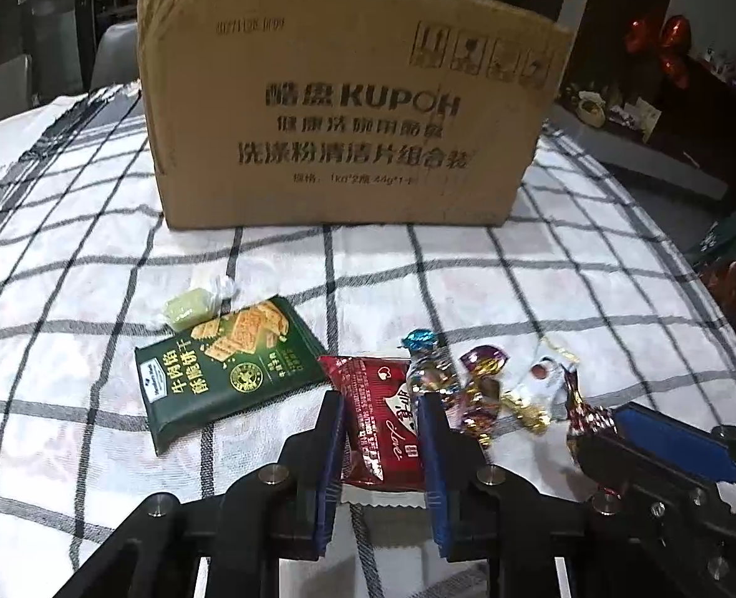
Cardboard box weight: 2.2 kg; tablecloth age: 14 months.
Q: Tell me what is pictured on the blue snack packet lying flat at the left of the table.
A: The packet is green, showing crackers.
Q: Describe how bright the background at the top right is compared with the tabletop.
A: Much darker than the tabletop.
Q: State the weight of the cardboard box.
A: 2.2 kg
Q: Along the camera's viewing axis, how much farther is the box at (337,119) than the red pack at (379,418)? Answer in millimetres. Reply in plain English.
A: Relative to the camera, the box at (337,119) is deeper than the red pack at (379,418) by 68mm.
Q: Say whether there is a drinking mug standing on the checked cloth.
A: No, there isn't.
